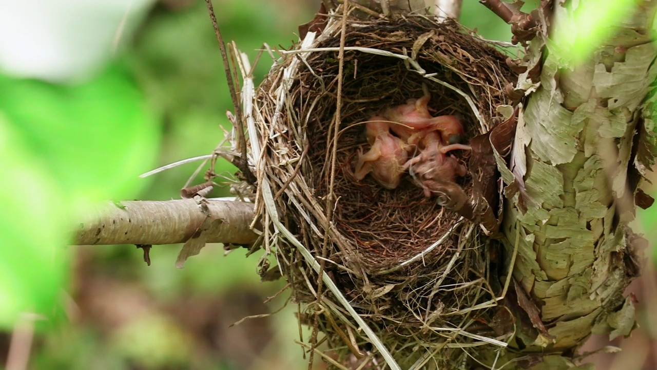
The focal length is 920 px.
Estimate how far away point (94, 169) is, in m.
0.243
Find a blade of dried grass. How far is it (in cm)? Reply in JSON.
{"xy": [426, 250], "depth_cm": 51.9}
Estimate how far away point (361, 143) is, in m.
0.617
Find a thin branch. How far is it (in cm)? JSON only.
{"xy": [332, 173], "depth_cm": 47.4}
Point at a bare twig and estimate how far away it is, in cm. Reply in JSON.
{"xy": [164, 222], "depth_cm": 46.3}
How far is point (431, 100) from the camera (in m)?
0.601
